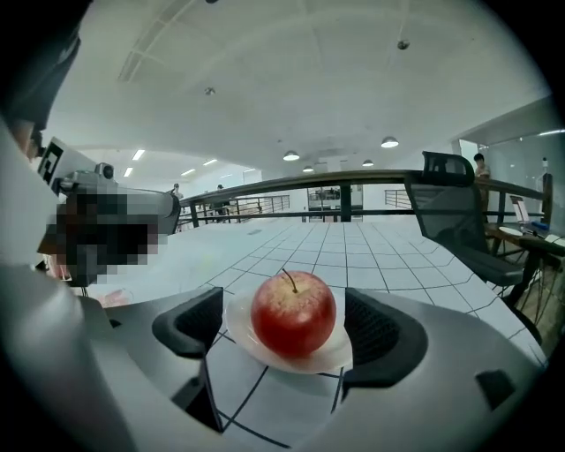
**Question:** Tell me: pixel (176,267) or pixel (262,224), which is nearer the camera?
**Answer:** pixel (176,267)

**Question:** Is pixel (360,109) set back farther from the camera than pixel (318,158)? True or false?
**Answer:** False

**Question:** Could you estimate how far pixel (174,143) is from the camera? [m]
**Answer:** 2.13

**Question:** pixel (365,200) vs pixel (395,225), which is further away
**Answer:** pixel (365,200)

**Question:** distance pixel (176,267) and pixel (360,109)
[m]
**Answer:** 4.79

**Question:** Between pixel (262,224) and pixel (395,225), what's the distance? [m]
**Answer:** 0.69

